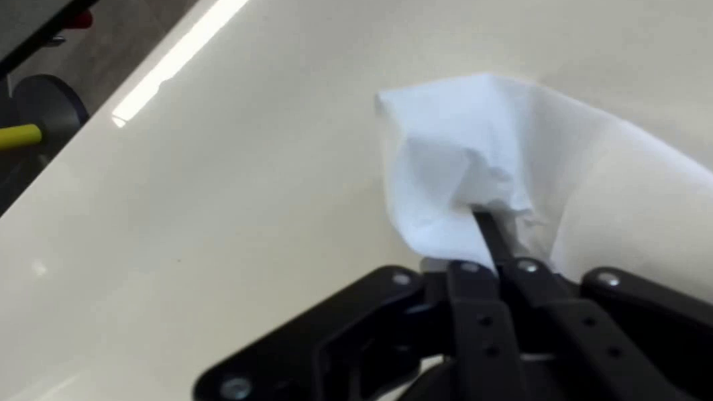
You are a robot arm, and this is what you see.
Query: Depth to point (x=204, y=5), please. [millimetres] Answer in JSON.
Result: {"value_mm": 193}
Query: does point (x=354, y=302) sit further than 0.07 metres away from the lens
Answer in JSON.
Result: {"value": true}
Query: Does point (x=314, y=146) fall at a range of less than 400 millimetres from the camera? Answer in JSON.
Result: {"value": true}
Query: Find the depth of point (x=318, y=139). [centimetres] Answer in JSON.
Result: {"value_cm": 18.9}
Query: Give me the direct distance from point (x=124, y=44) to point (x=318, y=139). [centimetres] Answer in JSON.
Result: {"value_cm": 153.1}
